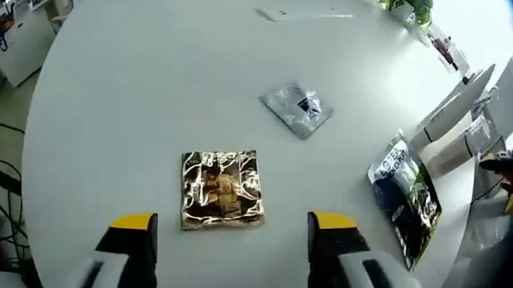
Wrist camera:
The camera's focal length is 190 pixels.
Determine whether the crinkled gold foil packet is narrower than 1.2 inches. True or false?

false

